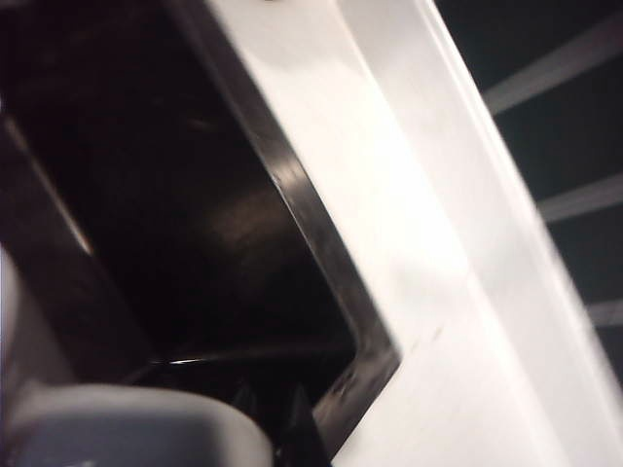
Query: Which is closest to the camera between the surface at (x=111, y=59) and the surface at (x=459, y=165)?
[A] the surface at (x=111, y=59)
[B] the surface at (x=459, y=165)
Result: [A]
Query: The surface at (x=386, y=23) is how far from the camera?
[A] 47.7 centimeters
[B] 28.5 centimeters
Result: [B]
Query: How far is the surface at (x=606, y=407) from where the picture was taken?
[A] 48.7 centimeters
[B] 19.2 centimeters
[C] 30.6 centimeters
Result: [C]
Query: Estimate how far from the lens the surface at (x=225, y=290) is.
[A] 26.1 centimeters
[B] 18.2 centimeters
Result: [A]
